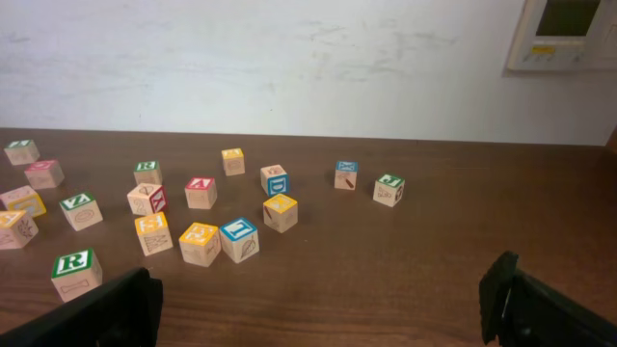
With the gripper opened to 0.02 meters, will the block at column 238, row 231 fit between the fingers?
No
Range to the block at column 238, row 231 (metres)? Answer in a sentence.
The camera sees the block at column 238, row 231 at a depth of 0.332 meters.
